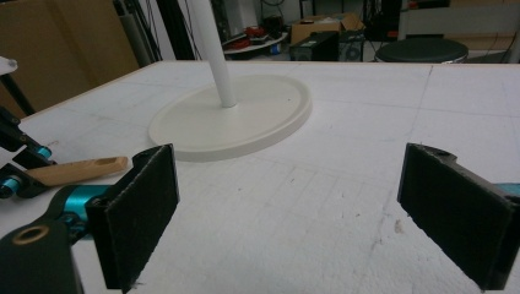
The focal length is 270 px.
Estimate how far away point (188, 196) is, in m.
0.223
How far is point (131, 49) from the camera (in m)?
1.761
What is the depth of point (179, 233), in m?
0.191
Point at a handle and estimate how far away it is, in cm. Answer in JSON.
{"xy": [80, 170], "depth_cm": 26.5}
